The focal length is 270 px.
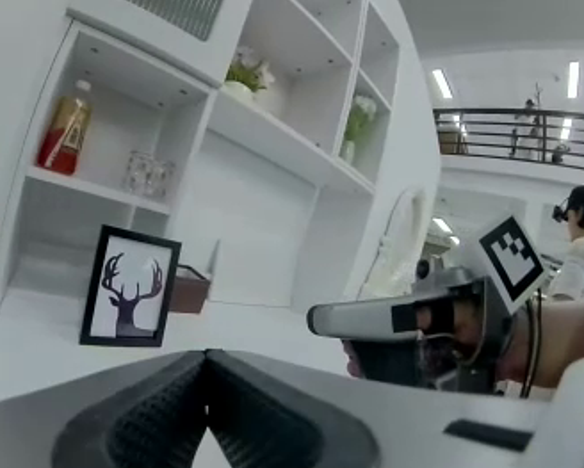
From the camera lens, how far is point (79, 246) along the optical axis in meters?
0.516

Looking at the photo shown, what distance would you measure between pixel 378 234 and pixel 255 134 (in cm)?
117.4

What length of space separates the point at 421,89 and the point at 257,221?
1700 millimetres

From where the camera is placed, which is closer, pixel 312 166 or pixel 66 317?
pixel 66 317

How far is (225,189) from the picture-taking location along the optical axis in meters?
0.807

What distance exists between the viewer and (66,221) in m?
0.482

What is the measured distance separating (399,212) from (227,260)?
129.6 centimetres

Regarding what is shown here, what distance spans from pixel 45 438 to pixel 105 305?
16.05 inches

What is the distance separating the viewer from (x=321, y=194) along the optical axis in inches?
44.07

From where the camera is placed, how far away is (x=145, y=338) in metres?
0.414

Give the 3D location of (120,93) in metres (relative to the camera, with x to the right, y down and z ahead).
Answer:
(-0.385, -0.340, 0.492)

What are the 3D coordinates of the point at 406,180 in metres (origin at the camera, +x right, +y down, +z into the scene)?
(0.774, -0.341, 1.829)

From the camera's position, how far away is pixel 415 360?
0.680 feet

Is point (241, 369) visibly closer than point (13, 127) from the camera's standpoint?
Yes

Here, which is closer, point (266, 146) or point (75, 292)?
point (75, 292)

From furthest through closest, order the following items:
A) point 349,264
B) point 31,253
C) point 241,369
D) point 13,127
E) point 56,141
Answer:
point 349,264 → point 31,253 → point 56,141 → point 13,127 → point 241,369

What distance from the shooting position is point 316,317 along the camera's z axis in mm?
200

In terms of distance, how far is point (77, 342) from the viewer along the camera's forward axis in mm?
321

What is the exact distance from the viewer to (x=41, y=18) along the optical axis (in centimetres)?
20.9

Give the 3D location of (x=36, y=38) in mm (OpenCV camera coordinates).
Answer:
(-349, -297, 213)

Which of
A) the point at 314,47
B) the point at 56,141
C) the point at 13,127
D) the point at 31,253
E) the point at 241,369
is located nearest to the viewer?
the point at 241,369

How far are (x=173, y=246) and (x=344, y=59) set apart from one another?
2.395ft

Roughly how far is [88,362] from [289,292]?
84.6 centimetres
